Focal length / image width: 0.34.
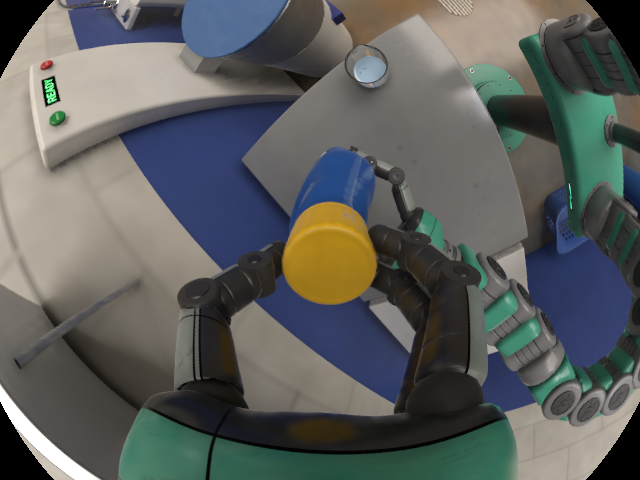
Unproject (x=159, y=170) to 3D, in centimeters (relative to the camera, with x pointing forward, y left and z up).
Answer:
(37.4, 36.0, 15.6)

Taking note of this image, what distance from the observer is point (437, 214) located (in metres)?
0.462

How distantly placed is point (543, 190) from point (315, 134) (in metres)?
1.592

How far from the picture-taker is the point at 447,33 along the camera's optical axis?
63.2 centimetres

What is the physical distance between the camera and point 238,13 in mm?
311

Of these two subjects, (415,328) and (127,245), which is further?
(127,245)

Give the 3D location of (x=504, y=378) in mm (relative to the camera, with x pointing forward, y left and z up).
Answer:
(723, -1050, -788)

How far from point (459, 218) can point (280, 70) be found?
1.246 meters

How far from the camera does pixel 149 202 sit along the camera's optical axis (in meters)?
0.340

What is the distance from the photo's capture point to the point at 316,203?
0.460ft

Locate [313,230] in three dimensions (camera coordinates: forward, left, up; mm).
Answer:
(98, 3, 4)

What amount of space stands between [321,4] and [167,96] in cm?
56.5

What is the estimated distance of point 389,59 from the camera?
1.001ft

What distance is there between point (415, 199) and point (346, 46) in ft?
3.047

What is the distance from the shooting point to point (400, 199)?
9.22 inches

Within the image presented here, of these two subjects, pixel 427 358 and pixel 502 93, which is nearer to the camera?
pixel 427 358

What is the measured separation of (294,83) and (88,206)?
1.230 meters

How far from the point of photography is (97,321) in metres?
0.192

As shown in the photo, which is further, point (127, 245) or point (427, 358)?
point (127, 245)

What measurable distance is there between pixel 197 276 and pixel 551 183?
1922mm

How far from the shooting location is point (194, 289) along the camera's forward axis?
79mm

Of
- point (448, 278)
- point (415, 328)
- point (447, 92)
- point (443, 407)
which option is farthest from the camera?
point (447, 92)

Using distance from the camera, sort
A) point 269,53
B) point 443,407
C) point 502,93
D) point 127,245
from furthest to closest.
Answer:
point 502,93, point 269,53, point 127,245, point 443,407
